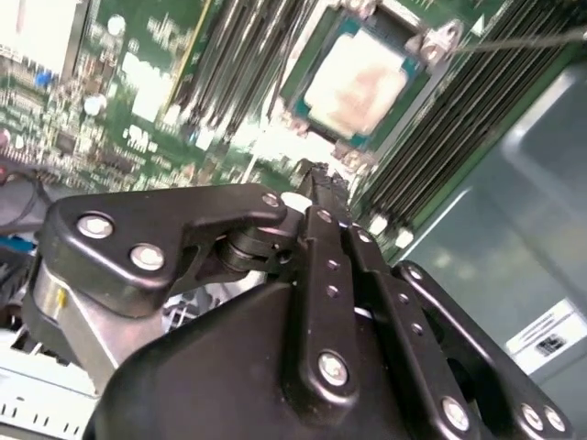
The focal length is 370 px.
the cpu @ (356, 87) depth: 7.5 inches.
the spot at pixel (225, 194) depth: 4.1 inches.
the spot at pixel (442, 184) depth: 8.9 inches.
